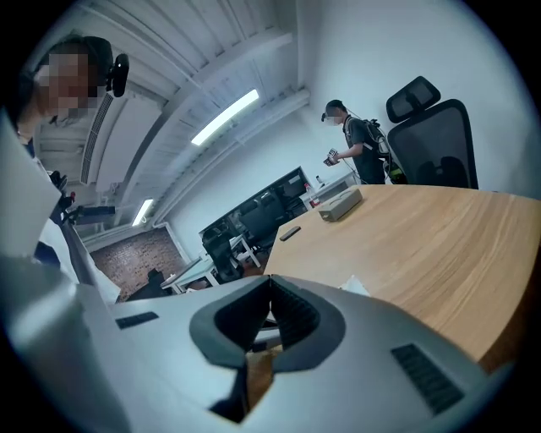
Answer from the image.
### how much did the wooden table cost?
can't tell from the photo

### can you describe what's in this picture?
it's a tilted fisheye view from a gripper in an office-like room, with a wooden table, black chairs, desks and a couple of people wearing gear.

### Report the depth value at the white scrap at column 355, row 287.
Around 21 cm.

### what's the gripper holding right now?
nothing that i can clearly see

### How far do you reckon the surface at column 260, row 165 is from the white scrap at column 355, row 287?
304 cm or so.

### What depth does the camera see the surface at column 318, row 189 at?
I'd say 227 cm.

